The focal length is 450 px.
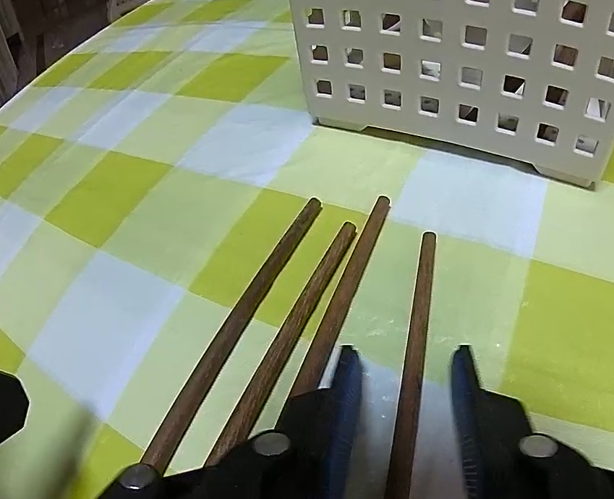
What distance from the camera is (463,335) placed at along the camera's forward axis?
13.3 centimetres

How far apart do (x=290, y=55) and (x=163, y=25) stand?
189 millimetres

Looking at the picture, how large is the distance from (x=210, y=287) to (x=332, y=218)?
5.4 cm

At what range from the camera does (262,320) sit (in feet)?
0.492

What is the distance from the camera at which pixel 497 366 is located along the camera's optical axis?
124 millimetres

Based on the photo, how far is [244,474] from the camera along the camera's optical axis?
0.072 meters

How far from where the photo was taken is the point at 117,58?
1.143 feet

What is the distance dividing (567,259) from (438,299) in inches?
2.07

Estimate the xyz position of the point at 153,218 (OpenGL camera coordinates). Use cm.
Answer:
(-7.0, 1.4, -19.5)

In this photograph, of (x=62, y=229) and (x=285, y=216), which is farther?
(x=62, y=229)

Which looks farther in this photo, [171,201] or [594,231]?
[171,201]

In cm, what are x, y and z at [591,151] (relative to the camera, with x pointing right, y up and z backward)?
(11.2, 4.1, -15.0)

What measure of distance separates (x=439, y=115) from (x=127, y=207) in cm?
14.9

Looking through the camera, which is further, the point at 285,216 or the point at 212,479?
the point at 285,216

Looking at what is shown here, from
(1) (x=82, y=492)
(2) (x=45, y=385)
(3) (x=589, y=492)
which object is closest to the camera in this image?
(3) (x=589, y=492)

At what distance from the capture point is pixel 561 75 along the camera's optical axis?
0.436 feet

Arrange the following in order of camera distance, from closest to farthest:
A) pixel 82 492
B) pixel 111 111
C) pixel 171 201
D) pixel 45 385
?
1. pixel 82 492
2. pixel 45 385
3. pixel 171 201
4. pixel 111 111

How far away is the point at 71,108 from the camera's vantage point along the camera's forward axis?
11.71 inches

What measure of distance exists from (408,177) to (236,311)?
0.090 metres

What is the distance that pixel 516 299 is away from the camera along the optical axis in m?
0.138

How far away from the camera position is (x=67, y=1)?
13.930 ft

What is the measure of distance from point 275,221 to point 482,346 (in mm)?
93

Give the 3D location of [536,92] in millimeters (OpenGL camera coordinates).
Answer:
(84, 60, -145)
